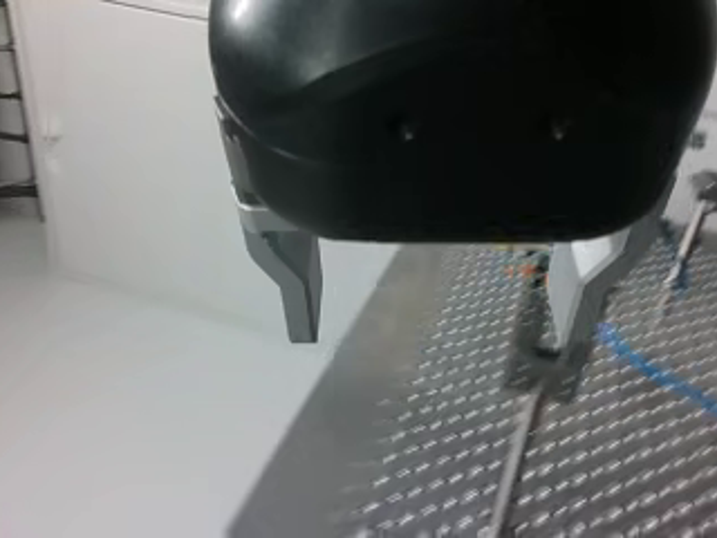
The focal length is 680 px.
depth of the post at [518, 447]
Answer in a sentence.
The post at [518, 447] lies at roughly 0.33 meters from the camera.
So is the spot at [95, 305] further from the camera than 1 meter, would you say?
Yes.
i need the depth for the spot at [265, 341]
Answer in a sentence.
Seen from the camera, the spot at [265, 341] lies at a depth of 1.65 meters.
Which one's nearer, the spot at [23, 209] or the spot at [182, 341]? Answer in a sentence.
Between the spot at [23, 209] and the spot at [182, 341], the one that comes first in depth is the spot at [182, 341].
Would you say the spot at [420, 415] or the spot at [205, 301] is farther from the camera? Answer in a sentence.
Of the two, the spot at [420, 415] and the spot at [205, 301], the farther is the spot at [205, 301].
Can you estimate how far the post at [518, 447] is from the spot at [265, 341]? Answer in a sentence.
The actual distance between the spot at [265, 341] and the post at [518, 447] is close to 1.36 meters.
